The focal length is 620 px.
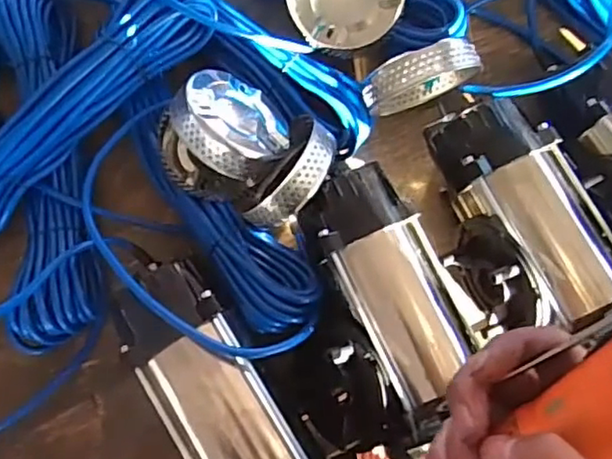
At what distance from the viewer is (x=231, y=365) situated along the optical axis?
0.49 m

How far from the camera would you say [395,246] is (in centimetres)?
51.4

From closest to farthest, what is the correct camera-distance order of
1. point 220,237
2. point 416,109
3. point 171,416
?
point 171,416 < point 220,237 < point 416,109

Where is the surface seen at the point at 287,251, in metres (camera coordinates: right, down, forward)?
(-0.017, 0.019, 0.562)

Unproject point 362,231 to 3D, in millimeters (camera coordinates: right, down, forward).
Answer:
(46, 1, 506)

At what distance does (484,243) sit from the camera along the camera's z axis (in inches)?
20.98

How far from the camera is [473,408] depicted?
0.27 meters

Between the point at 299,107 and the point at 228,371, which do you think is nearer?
the point at 228,371

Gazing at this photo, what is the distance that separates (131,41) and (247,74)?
0.375 feet

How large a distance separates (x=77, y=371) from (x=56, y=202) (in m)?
0.15

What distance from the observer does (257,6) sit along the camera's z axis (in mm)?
666

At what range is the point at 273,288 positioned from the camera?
542 mm

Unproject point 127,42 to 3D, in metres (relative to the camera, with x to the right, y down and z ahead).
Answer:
(-0.160, -0.168, 0.546)

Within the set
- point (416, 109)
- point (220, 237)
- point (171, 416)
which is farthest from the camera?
point (416, 109)

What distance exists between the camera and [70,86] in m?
0.55

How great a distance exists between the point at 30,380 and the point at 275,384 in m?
0.22

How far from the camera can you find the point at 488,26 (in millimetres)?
654

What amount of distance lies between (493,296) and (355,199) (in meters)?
0.15

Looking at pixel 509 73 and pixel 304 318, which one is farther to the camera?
pixel 509 73

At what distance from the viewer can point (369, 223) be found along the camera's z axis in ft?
1.66

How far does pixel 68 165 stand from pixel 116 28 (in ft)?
0.45

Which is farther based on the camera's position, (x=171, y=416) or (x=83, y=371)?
(x=83, y=371)

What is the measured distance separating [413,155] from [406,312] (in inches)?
6.95
